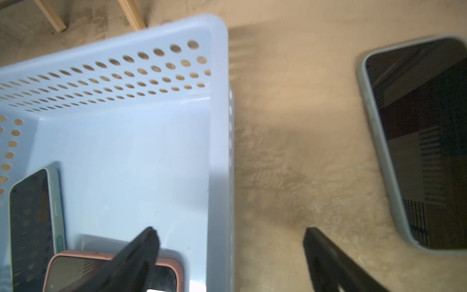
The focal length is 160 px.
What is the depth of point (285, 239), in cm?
14.4
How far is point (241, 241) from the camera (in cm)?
15.3
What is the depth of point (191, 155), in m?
0.181
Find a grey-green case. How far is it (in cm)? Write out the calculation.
Position in the image: (424, 141)
Edge pixels: (411, 41), (411, 243)
Span in pixels = 243 − 41 = 202 px
Actual span ≈ 15.3 cm
Distance from the camera = focal length × actual span / span in pixels = 160 × 15.3 / 202 = 12.1 cm
